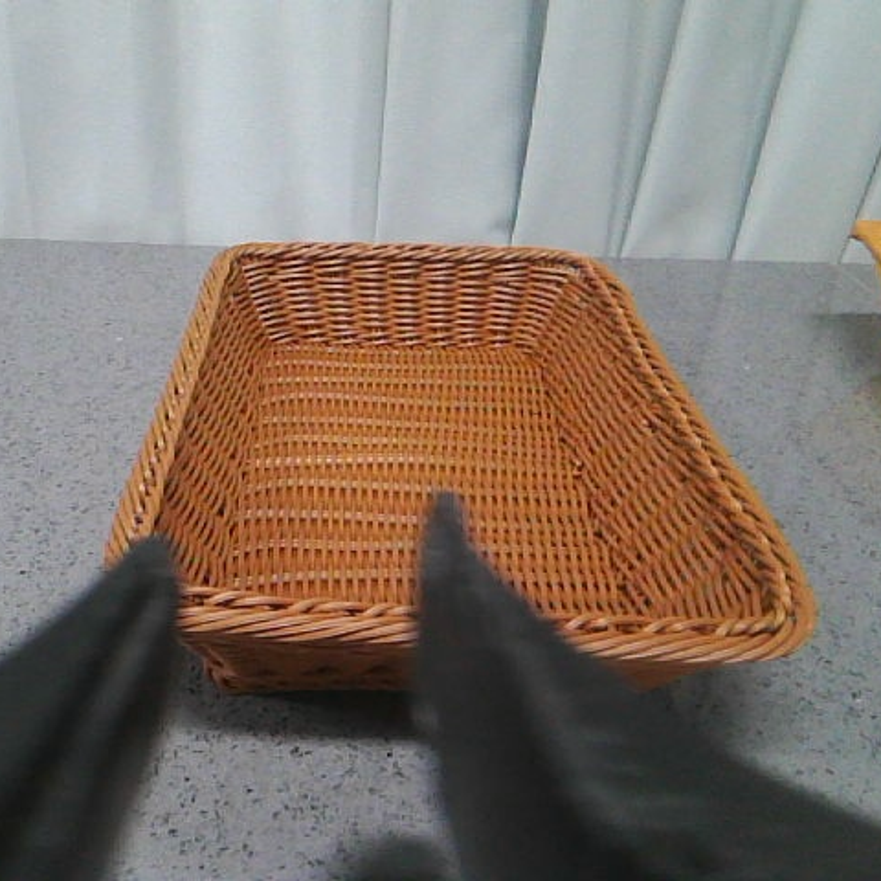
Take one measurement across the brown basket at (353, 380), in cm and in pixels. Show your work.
Physical size ≈ 24.3 cm
Opposite edges: (134, 467), (735, 467)
Apparent size = 735 - 134 = 601 px
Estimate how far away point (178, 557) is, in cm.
35.0
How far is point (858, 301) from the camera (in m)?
0.697
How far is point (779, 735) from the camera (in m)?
0.337
